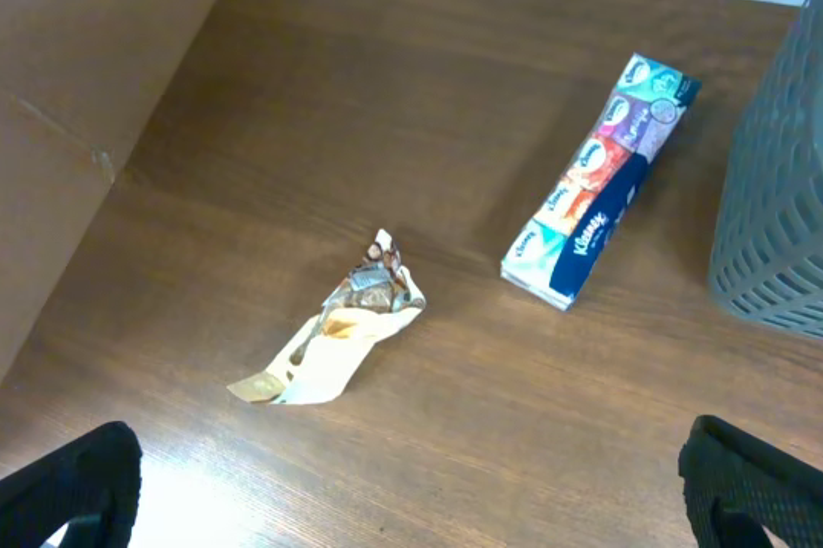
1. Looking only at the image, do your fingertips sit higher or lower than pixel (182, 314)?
lower
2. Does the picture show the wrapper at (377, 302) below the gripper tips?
no
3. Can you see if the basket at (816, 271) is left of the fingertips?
no
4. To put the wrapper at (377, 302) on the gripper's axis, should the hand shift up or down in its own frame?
down
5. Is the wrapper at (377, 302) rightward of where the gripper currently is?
no
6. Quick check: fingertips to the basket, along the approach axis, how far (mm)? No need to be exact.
192
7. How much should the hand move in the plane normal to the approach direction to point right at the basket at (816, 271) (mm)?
right 226, down 55
